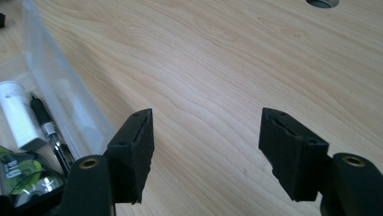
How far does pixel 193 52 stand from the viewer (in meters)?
0.27

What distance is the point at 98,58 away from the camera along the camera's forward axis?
269mm

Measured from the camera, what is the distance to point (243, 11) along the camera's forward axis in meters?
0.30

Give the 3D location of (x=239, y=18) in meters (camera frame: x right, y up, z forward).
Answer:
(0.071, 0.133, 0.297)

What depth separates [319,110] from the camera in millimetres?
217

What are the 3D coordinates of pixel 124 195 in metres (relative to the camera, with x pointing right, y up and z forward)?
(-0.024, -0.031, 0.071)

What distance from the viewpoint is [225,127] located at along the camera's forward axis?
21.2 cm

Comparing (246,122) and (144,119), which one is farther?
(246,122)

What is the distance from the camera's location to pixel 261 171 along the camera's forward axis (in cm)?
18.9

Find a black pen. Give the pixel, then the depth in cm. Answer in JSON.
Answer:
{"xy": [50, 132], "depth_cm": 20.6}

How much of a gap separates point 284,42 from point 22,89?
33.4cm

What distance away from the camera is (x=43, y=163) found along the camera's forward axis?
0.615 ft

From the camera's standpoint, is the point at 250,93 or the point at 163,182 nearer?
the point at 163,182

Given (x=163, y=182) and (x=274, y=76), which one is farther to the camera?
(x=274, y=76)

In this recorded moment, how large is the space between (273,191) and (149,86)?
0.17 meters

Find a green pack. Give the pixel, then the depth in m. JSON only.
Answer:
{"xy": [22, 175], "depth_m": 0.179}

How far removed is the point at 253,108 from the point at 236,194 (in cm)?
9.3

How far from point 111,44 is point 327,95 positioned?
0.28 meters

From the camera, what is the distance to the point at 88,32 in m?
0.30

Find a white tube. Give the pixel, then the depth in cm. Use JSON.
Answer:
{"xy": [15, 116], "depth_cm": 20.7}
